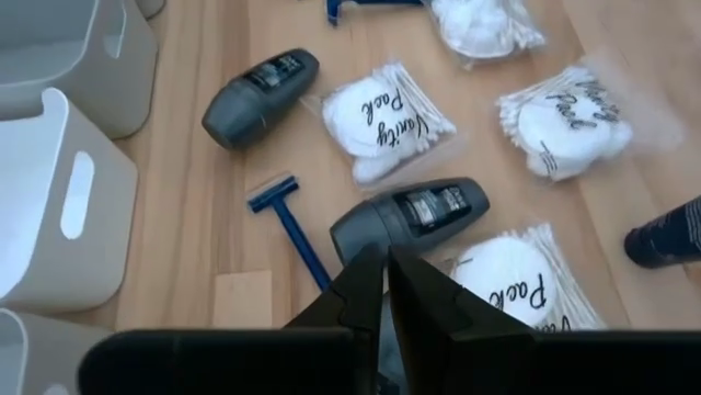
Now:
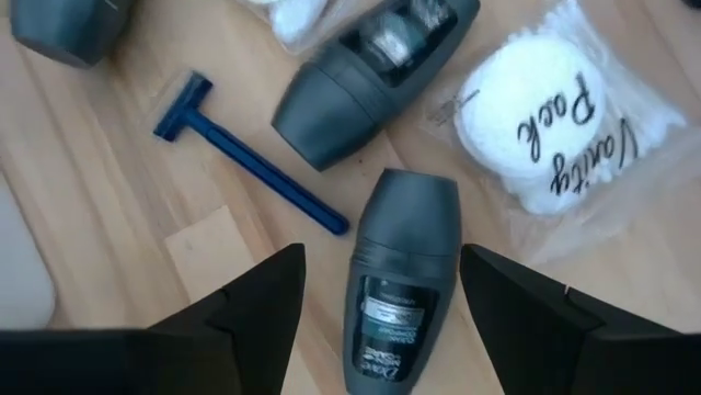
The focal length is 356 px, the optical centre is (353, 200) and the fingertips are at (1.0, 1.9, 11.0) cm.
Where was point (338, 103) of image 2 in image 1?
[378, 234]
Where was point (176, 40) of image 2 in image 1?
[288, 153]
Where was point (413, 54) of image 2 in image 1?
[436, 220]
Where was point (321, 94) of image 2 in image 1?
[369, 224]
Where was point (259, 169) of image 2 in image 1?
[307, 256]
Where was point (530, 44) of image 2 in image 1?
[514, 243]
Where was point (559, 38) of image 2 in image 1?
[533, 247]
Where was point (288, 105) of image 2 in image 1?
[346, 221]
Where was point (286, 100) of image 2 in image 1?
[346, 217]
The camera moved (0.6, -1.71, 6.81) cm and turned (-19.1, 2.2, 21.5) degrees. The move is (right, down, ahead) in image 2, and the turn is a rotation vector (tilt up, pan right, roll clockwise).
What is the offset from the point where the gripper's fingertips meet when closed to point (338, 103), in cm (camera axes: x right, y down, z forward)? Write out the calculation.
Same point in image 1: (378, 234)
Lens distortion: small
With the camera's turn undone = (378, 234) rotated by (19.1, -2.2, -21.5) degrees = (353, 107)
Shift in x = 353 - 338 = 15 px
Pixels from centre = 353 - 353 = 0 px
Depth = (focal length * move right - pixels from centre * move ahead) / shift = (356 * 0.6 - 0 * 6.81) / 15 = (213.6 - 0) / 15 = 213.6 / 15 = 14.2 cm
Right of the camera = (x - centre x) * depth / focal length = (338 - 353) * 14.2 / 356 = -0.6 cm
Down from the camera = (y - centre y) * depth / focal length = (103 - 200) * 14.2 / 356 = -3.9 cm
Offset = (right, down, depth) - fingertips = (-0.6, -3.9, 14.2) - (1.0, 1.9, 11.0) = (-1.6, -5.8, 3.2) cm
Is that point where the fingertips would close? no
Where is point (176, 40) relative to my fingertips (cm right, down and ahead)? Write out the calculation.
Same point in image 1: (288, 153)
Lens distortion: small
With the camera's turn undone = (288, 153) rotated by (19.1, -2.2, -21.5) degrees = (229, 58)
Shift in x = 229 - 176 = 53 px
Pixels from centre = 229 - 353 = -124 px
Depth = (focal length * move right - pixels from centre * move ahead) / shift = (356 * 0.6 - (-124) * 6.81) / 53 = (213.6 - (-844.44)) / 53 = 1058.04 / 53 = 20.0 cm
Right of the camera = (x - centre x) * depth / focal length = (176 - 353) * 20.0 / 356 = -9.9 cm
Down from the camera = (y - centre y) * depth / focal length = (40 - 200) * 20.0 / 356 = -9.0 cm
Offset = (right, down, depth) - fingertips = (-9.9, -9.0, 20.0) - (1.0, 1.9, 11.0) = (-10.9, -10.9, 9.0) cm
Is that point where the fingertips would close? no
